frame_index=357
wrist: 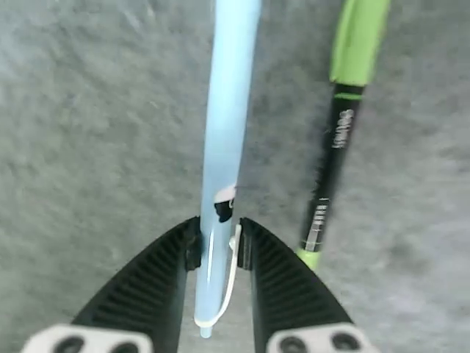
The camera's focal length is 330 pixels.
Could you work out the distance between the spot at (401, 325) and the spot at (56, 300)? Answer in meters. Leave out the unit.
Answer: 0.191
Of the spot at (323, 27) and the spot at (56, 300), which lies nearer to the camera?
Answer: spot at (323, 27)
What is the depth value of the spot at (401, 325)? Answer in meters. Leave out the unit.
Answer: 0.194
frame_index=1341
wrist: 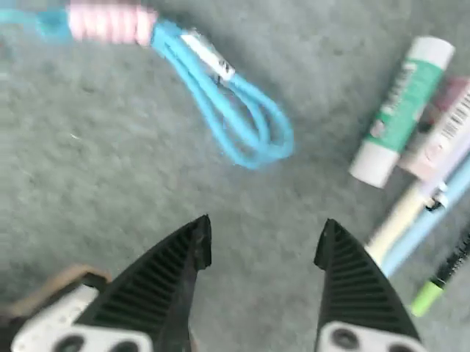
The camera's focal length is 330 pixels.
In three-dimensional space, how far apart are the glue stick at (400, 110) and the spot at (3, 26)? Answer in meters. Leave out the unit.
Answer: 0.211
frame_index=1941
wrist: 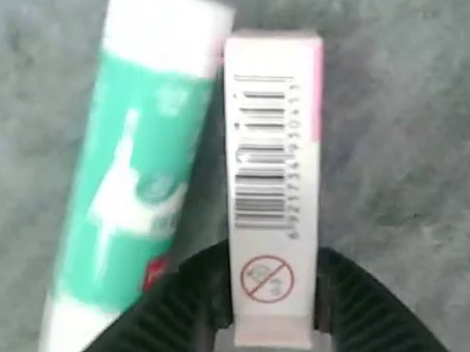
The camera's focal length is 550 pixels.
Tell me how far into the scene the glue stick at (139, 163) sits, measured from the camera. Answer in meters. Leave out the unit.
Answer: 0.102
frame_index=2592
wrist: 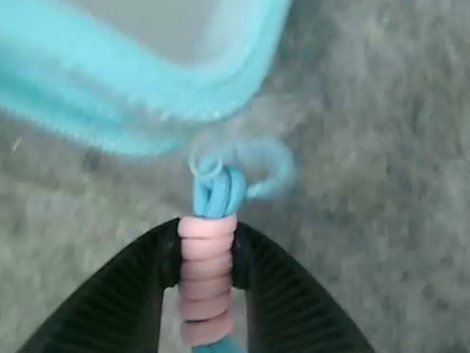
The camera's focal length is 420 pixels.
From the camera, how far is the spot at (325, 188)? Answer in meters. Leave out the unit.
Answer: 0.171
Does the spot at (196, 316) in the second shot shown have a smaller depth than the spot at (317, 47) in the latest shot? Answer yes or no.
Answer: No.
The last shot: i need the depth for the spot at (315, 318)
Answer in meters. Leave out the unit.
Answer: 0.094
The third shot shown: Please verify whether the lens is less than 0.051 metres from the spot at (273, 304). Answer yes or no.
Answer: No.
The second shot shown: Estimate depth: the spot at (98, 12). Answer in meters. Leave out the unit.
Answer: 0.164
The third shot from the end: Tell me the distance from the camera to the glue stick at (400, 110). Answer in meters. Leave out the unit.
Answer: 0.180
